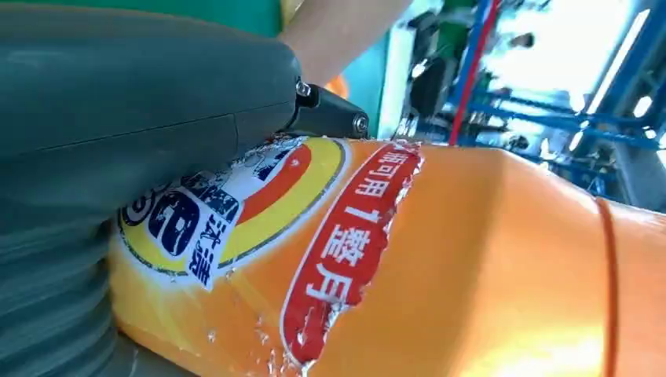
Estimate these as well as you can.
Tell me the distance from the viewpoint to the spot at (363, 101). Give it in millimeters.
Around 776mm
Tell me the distance from the viewpoint to the spot at (213, 16). Give it in millimeters.
Around 329mm
Between the spot at (213, 16) and the spot at (363, 101), what's the distance, in millimeters?
Around 484mm
